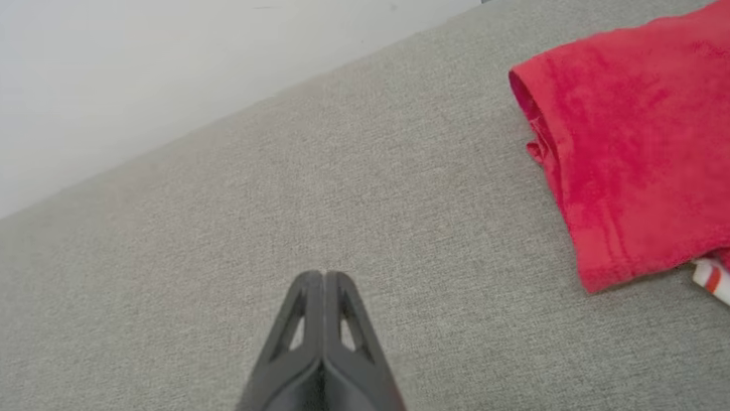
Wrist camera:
<question>checking depth order, the surface at <23, 140> or the surface at <722, 64> nearer the camera?</question>
<answer>surface at <722, 64></answer>
<question>Compared with the surface at <410, 247>, is the surface at <141, 31> farther from the camera?</question>
<answer>Yes.</answer>
<question>is the surface at <632, 73> closer than 50 cm to the camera</question>
<answer>Yes.</answer>
<question>Does the surface at <243, 345> lie farther from the camera than the surface at <311, 107>?</question>
<answer>No.</answer>
